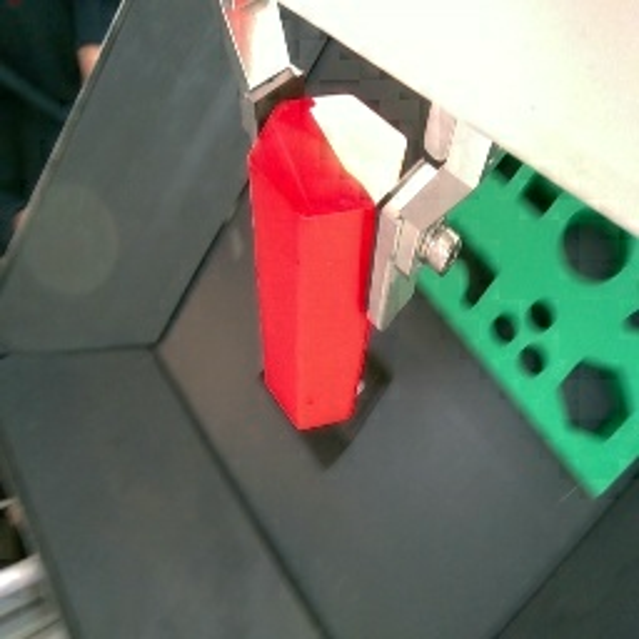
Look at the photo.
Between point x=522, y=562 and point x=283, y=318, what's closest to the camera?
Point x=283, y=318
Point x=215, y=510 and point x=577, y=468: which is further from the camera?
Point x=215, y=510
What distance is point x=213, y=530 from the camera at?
19.1 inches
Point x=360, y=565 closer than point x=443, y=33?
No
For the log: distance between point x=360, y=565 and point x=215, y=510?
7.4 inches
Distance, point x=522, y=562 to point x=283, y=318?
14.6 inches
